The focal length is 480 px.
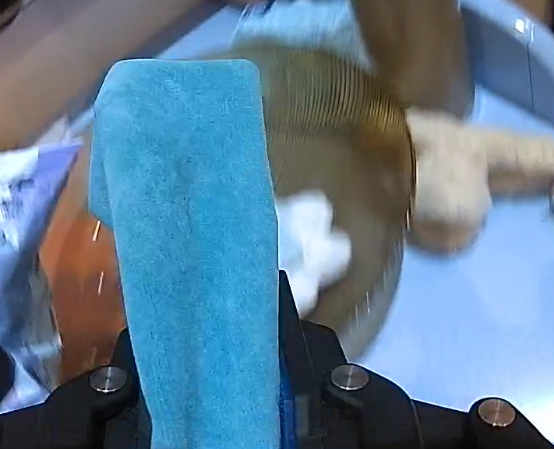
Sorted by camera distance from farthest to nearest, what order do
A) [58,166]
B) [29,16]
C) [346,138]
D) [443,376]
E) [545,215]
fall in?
[29,16]
[346,138]
[545,215]
[443,376]
[58,166]

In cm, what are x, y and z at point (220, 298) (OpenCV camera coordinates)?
(-1.0, 1.3, 8.4)

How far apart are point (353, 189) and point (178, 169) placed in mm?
260

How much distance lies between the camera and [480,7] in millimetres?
287

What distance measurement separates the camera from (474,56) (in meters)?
0.322

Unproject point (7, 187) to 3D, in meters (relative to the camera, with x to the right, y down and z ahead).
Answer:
(-0.092, -0.011, 0.147)

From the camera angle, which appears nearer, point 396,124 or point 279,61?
point 396,124

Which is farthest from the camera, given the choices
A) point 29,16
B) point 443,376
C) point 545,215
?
point 29,16

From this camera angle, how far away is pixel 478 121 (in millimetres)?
325

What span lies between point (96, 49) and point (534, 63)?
19.26 inches

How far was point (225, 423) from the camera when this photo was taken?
0.076 metres

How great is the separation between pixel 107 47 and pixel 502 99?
458 mm

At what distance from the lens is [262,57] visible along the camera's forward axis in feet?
1.181

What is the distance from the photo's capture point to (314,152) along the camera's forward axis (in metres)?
0.360

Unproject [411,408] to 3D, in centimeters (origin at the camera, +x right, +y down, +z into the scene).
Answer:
(2.3, 3.1, 7.4)

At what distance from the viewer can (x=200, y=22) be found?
545mm

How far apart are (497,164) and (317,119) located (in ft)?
0.474

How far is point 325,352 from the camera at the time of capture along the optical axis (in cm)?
9.2

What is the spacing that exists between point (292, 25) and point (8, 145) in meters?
0.407

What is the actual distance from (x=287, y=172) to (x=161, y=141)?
0.287 m

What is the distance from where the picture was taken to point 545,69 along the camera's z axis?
274mm

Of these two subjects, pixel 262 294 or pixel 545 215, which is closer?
pixel 262 294

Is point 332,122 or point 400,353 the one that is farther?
point 332,122
